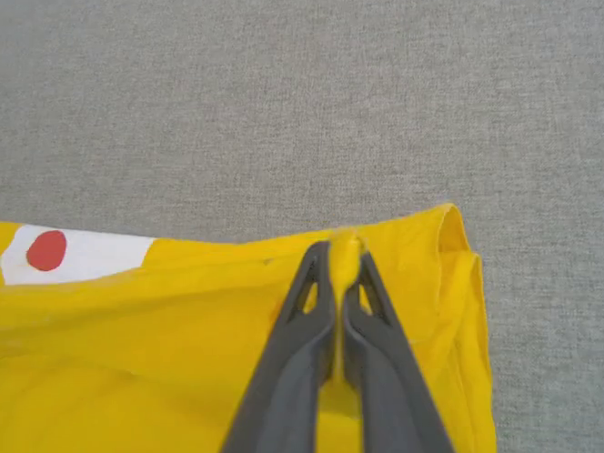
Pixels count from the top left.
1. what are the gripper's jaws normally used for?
they're used for grabbing and holding things.
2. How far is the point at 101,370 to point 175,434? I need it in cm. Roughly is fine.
Roughly 5 centimetres
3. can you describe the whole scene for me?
a folded yellow cloth lies across a plain grey woven-looking surface, with a white patch and a red spot showing at the left. dark gripper jaws come in from the bottom, with a bit of the yellow cloth sticking up between them.
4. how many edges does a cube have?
a cube has 12 edges.
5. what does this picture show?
a dark gripper is at a piece of bright yellow fabric lying on a grey surface.
